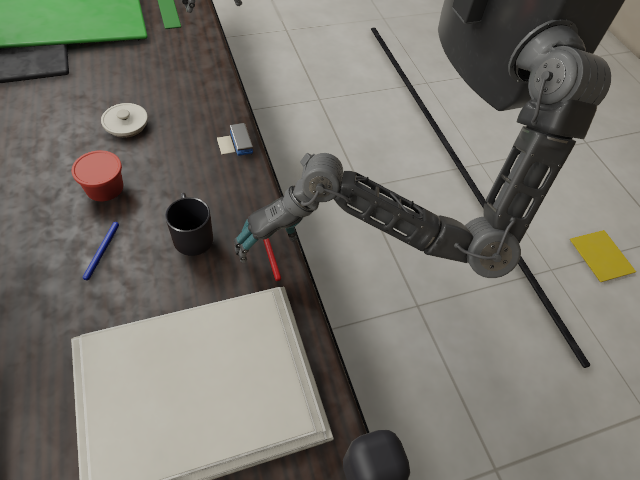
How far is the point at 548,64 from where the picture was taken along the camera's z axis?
85.1 centimetres

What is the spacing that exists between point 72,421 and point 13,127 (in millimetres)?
786

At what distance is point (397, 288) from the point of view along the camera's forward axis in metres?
1.951

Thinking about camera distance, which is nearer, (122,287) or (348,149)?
(122,287)

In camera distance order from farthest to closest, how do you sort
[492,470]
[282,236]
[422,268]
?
[422,268], [492,470], [282,236]

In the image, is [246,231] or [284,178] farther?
[284,178]

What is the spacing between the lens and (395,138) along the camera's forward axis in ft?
7.959

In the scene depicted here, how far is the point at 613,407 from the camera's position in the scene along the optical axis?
174.7 centimetres

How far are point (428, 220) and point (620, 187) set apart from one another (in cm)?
185.5

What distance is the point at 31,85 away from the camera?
4.468 feet

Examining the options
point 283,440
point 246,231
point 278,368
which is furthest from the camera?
point 246,231

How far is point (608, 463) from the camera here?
1639mm

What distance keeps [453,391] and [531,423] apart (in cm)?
27.0

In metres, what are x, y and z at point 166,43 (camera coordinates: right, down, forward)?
(-0.457, -0.585, 1.512)

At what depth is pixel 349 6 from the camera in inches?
120.02

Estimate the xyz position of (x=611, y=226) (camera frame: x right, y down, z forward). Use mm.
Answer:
(1273, -59, 2216)

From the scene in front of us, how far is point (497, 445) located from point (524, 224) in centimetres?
101.1

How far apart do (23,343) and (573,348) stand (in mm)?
1731

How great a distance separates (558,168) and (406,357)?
3.455 ft

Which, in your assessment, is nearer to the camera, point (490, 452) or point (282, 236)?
point (282, 236)

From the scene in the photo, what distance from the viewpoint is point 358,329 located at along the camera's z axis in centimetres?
183.9

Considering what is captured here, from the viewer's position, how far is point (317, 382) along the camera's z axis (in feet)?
3.146

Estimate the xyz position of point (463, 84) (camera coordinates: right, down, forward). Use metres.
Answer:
(0.764, -0.828, 2.704)
